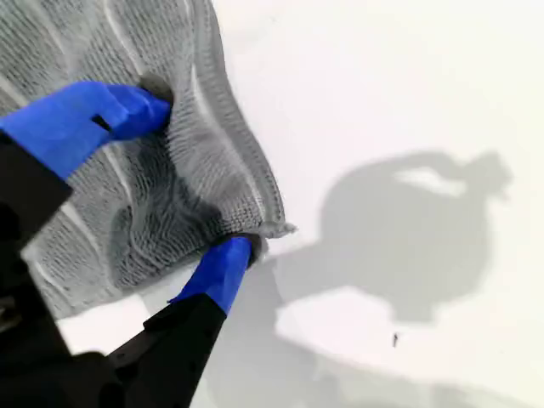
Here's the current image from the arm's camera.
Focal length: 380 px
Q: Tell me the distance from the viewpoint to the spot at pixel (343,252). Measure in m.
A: 0.134
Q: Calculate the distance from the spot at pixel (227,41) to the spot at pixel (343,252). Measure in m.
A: 0.082
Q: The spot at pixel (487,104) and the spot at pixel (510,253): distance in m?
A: 0.046
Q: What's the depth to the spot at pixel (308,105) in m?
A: 0.126
